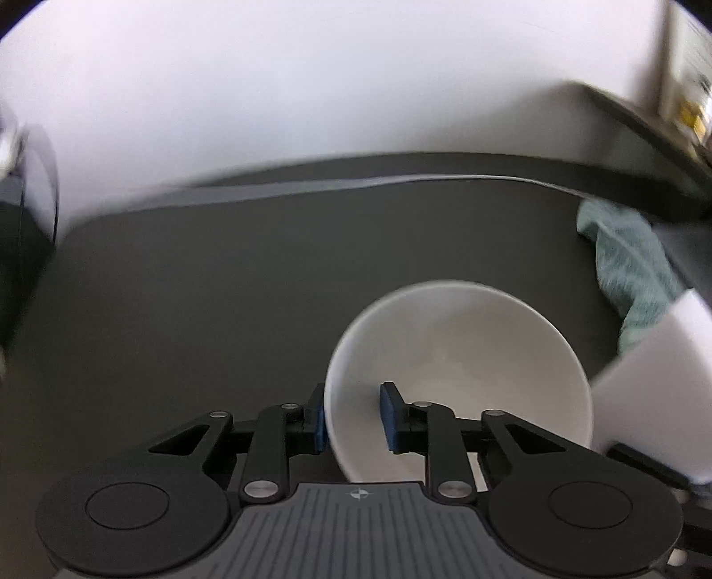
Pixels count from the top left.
1. Pick the farther one: the surface at <428, 94> or the surface at <78, 449>.
Measured from the camera, the farther of the surface at <428, 94> and the surface at <78, 449> is the surface at <428, 94>.
2. please estimate depth for the surface at <162, 143>
Roughly is fine.
The surface at <162, 143> lies at roughly 42 cm from the camera.
3. Is the surface at <377, 129> at a shallower depth than the surface at <266, 230>? (Y/N)
N
4. The surface at <103, 171> and the surface at <619, 167>: which is further from the camera?
Of the surface at <103, 171> and the surface at <619, 167>, the camera is farther from the surface at <619, 167>.
5. Straight-line distance, the surface at <428, 94> to the surface at <619, 167>? Roughly is fine.
Taking depth into account, the surface at <428, 94> and the surface at <619, 167> are 43 cm apart.
